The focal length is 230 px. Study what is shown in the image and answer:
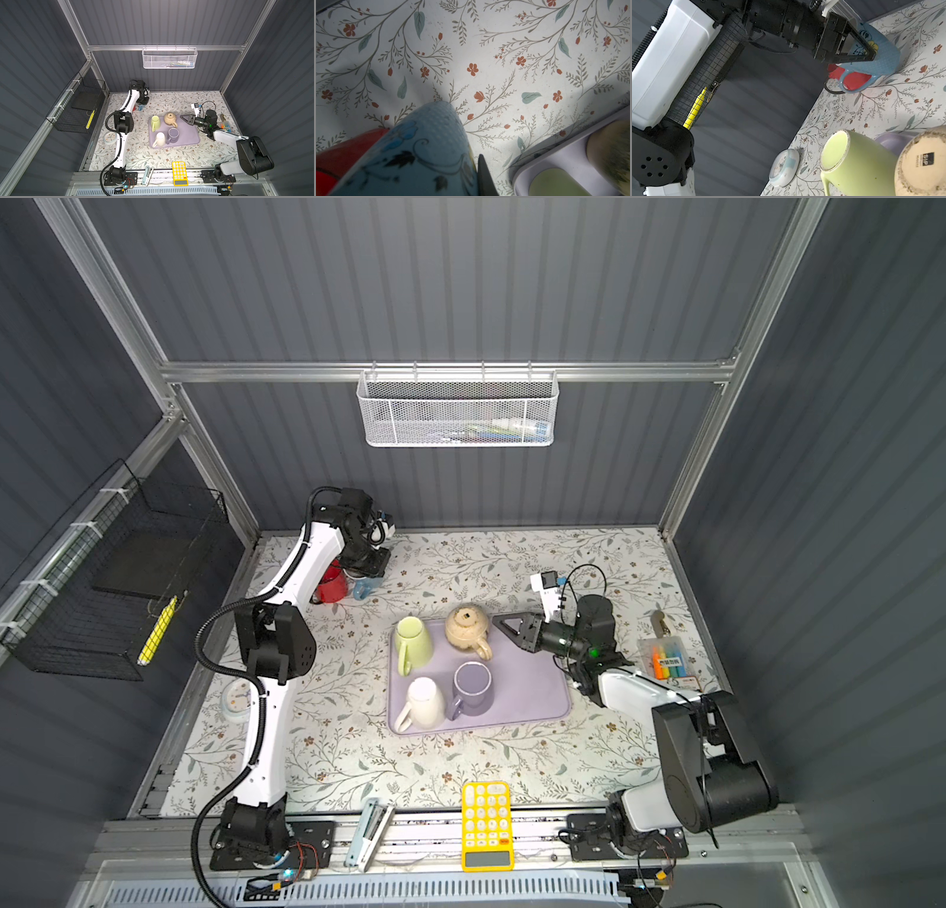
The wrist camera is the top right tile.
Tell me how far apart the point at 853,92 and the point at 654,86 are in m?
0.371

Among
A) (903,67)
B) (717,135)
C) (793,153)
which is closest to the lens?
(903,67)

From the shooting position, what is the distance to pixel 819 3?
0.330m

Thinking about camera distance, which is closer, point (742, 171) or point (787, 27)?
point (787, 27)

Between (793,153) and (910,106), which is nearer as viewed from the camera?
(910,106)

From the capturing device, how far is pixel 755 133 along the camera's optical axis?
30.49 inches

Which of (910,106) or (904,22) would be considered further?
(904,22)

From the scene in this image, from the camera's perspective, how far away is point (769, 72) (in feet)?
2.546

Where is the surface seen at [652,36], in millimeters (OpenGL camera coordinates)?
(-179, 75, -346)

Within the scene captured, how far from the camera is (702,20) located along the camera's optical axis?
33.1 centimetres

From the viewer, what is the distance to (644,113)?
35.0 cm

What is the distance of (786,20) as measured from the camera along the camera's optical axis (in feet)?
1.122

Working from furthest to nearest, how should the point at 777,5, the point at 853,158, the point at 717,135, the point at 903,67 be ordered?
the point at 717,135 > the point at 903,67 > the point at 777,5 > the point at 853,158

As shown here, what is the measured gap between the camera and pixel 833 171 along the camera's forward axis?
256mm

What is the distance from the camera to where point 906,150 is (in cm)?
19.4

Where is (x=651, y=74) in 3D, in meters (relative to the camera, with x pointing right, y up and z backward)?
(-0.180, 0.027, -0.342)

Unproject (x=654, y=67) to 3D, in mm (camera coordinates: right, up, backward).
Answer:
(-176, 35, -341)

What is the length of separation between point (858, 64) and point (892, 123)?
118 mm

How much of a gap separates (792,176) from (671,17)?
405mm

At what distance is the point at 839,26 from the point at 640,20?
1.941 ft

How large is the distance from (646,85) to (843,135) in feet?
0.898

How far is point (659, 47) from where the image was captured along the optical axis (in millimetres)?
337

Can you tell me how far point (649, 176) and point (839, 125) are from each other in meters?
0.365
